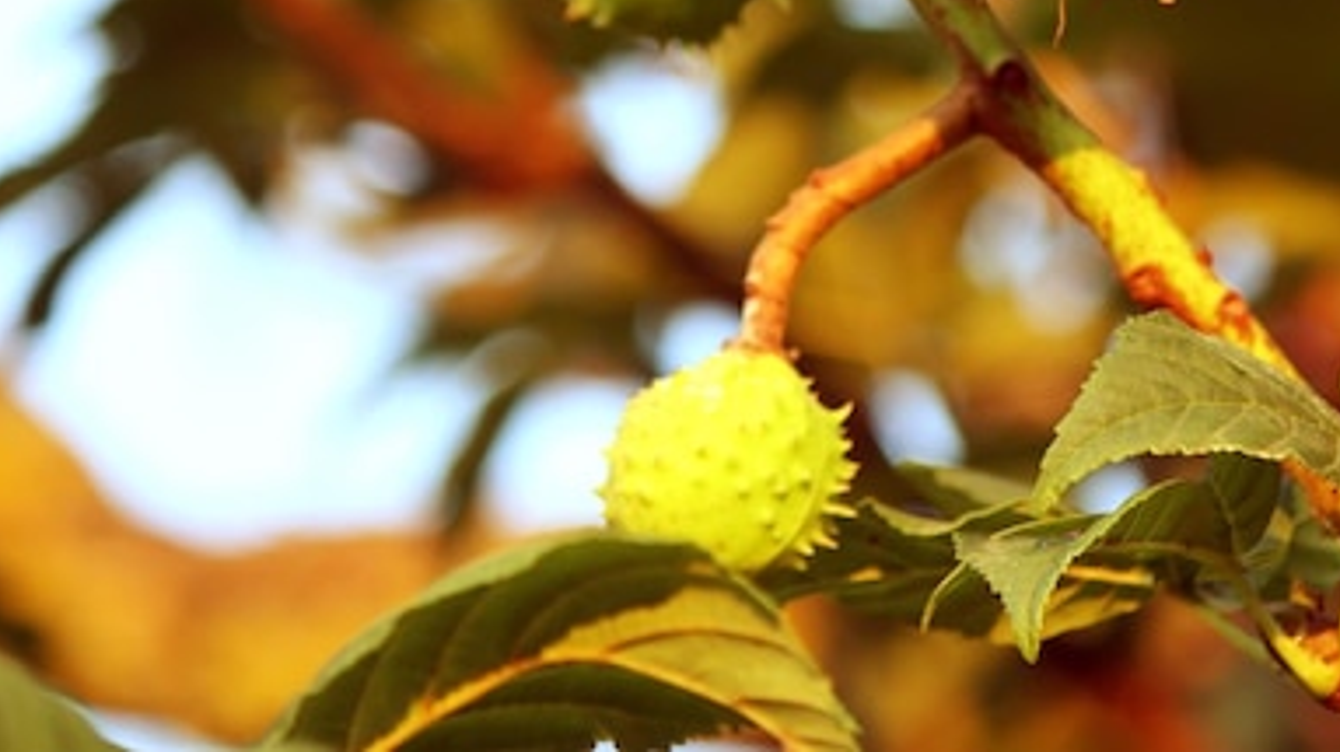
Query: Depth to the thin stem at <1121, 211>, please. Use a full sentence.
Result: Seen from the camera, the thin stem at <1121, 211> lies at a depth of 61.3 cm.
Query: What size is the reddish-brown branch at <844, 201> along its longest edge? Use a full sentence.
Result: The real-world length of the reddish-brown branch at <844, 201> comes to approximately 5.1 cm.
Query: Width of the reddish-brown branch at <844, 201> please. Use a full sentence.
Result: A gripper closing on the reddish-brown branch at <844, 201> needs an opening of about 0.8 cm.
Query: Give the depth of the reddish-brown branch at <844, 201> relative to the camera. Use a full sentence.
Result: The depth of the reddish-brown branch at <844, 201> is 62.6 cm.
